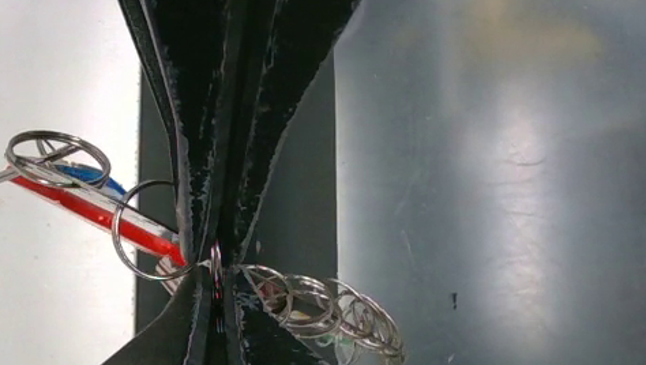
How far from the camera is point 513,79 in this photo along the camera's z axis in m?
0.562

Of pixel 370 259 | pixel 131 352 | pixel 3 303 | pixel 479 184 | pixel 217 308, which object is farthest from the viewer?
pixel 479 184

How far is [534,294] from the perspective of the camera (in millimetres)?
531

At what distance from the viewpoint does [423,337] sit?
0.501 metres

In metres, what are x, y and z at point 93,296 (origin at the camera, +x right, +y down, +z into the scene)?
(-0.181, 0.090, 0.443)

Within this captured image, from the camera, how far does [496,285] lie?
1.720 feet

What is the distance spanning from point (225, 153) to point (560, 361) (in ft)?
1.625

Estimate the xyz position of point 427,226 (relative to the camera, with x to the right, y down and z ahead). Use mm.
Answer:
(86, 38, 519)

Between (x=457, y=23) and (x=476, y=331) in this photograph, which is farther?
(x=457, y=23)

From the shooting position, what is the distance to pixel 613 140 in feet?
1.887

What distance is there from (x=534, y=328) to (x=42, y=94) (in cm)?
45.6

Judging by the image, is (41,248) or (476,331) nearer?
(41,248)

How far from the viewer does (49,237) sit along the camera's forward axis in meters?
0.442

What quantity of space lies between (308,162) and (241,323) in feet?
1.323

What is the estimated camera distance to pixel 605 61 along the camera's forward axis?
58.8cm

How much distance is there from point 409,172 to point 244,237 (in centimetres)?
41.0

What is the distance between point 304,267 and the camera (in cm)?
48.6

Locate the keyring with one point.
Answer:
(97,206)
